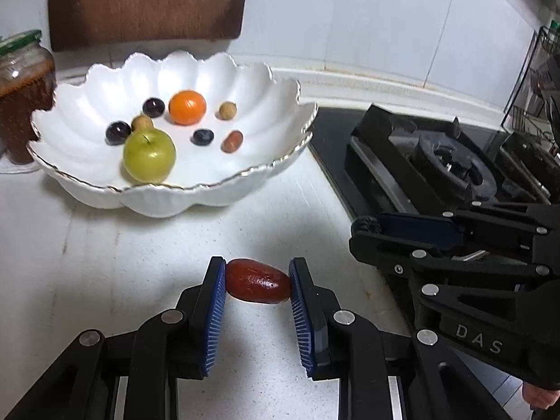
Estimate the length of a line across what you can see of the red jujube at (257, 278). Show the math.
True size ≈ 1.8 cm
Edge pixels: (255, 302), (260, 262)
Size in pixels = √((260 − 255)² + (302 − 262)²) = 40 px
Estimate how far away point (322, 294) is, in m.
0.093
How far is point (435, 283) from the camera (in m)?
0.093
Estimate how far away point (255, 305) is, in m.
0.180
